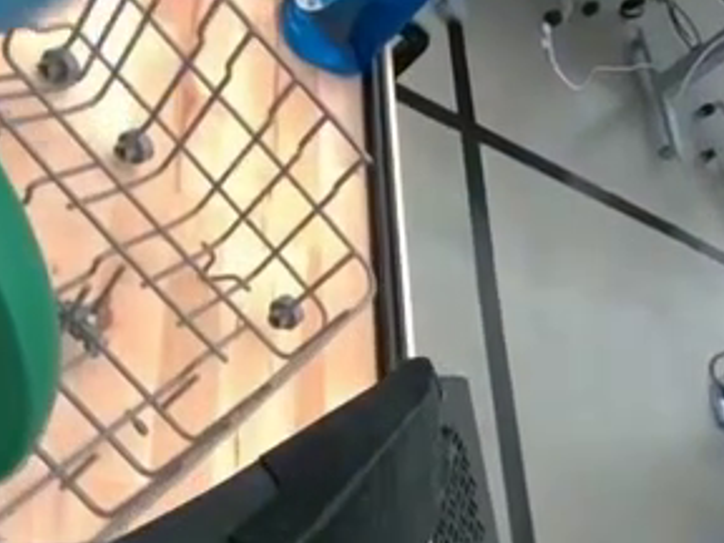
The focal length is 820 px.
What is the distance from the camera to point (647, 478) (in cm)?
212.8

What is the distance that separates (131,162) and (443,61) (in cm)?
191.8

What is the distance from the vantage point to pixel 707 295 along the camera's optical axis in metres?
2.803

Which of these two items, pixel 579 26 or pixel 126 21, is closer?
pixel 126 21

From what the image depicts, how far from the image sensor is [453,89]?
2.408 metres

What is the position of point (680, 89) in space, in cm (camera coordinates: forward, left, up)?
(323.4, -134.0, 77.5)

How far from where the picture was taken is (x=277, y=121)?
76.5 centimetres

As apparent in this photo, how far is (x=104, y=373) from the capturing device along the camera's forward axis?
1.879 feet

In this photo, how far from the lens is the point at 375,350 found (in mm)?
713

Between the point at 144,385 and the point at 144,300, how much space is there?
0.062 m

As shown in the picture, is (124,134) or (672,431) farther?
(672,431)

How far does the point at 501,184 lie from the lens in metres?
2.344

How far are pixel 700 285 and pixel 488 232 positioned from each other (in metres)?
1.079

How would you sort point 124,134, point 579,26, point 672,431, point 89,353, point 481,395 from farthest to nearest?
point 579,26 > point 672,431 > point 481,395 > point 124,134 > point 89,353

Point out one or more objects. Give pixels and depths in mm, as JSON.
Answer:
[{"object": "rack", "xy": [169, 199], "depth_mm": 660}]

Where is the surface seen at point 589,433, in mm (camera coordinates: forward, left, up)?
(2075, -595, -426)

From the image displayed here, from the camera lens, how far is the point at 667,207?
292.1 centimetres

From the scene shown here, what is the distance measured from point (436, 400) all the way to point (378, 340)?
0.623m
